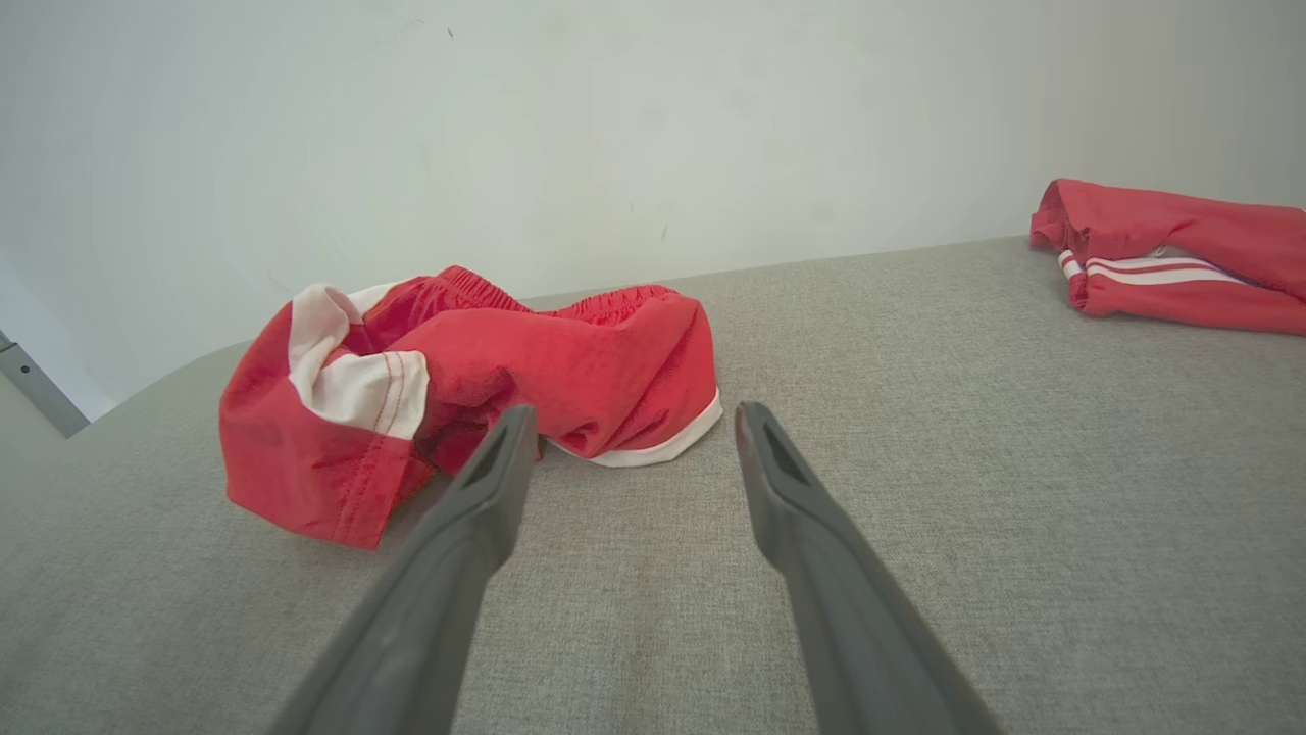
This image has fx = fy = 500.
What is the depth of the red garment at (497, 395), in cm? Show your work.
Physical span ≈ 21.3 cm
Edge pixels: (219, 433), (714, 366)
Span in the image = sqrt((714 - 219)^2 + (433 - 366)^2) = 500 px
Distance from the camera = focal length * physical span / span in the image = 500 * 21.3 / 500 = 21.3 cm
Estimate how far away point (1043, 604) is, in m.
0.158
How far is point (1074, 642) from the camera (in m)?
0.148
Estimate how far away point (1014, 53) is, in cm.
46.1
